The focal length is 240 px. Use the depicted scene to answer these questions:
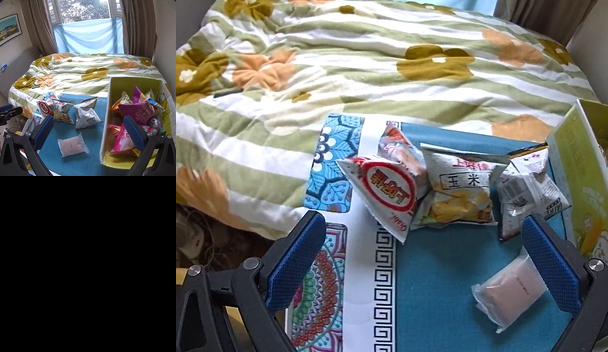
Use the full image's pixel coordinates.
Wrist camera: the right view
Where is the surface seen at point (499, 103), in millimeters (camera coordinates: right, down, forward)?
(349, -234, 693)

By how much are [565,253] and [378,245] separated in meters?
0.257

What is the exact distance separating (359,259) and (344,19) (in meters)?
0.906

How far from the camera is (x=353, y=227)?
0.319 meters

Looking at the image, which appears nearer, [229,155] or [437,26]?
[229,155]

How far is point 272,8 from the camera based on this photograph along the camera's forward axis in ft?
2.547

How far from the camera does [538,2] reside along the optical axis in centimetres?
93.3

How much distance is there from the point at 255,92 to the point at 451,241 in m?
0.743

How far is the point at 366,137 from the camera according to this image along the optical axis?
1.272 ft

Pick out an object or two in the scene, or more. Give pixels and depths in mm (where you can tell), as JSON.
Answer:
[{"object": "silver bag", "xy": [531, 192], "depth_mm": 277}, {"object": "flower-patterned quilt", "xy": [348, 65], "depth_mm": 743}, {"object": "corn-roll bag", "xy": [461, 192], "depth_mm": 273}, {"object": "blue cloth", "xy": [444, 278], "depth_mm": 294}, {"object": "red-circle bag", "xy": [386, 197], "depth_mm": 275}, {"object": "clear-wrapped pink cake", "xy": [510, 291]}]

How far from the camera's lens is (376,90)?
27.40 inches

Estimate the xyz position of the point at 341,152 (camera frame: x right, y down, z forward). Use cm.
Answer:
(-8.0, -3.6, 37.0)

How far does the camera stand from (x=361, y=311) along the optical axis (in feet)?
0.877

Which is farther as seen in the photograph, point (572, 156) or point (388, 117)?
point (388, 117)

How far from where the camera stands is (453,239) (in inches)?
12.56

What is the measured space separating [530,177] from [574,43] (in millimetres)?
1515

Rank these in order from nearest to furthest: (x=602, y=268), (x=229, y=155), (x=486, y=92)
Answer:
(x=602, y=268) < (x=229, y=155) < (x=486, y=92)

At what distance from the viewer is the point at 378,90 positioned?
69.9cm
